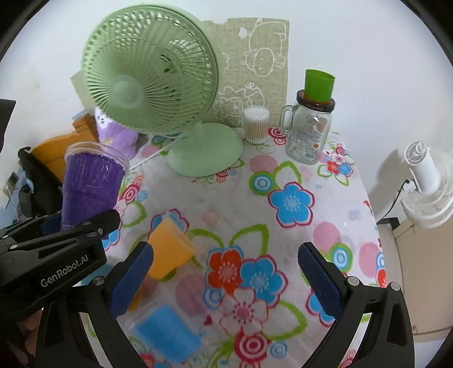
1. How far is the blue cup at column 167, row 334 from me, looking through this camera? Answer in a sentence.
The depth at the blue cup at column 167, row 334 is 146 millimetres.
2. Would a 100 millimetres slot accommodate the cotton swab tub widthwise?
yes
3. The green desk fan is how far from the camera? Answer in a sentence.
From the lens, the green desk fan is about 161 millimetres away.
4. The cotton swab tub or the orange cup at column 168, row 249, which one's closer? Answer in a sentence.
Of the orange cup at column 168, row 249 and the cotton swab tub, the lower depth value goes to the orange cup.
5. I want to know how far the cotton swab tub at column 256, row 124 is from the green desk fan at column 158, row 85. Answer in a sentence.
Going straight from the cotton swab tub to the green desk fan covers 239 millimetres.
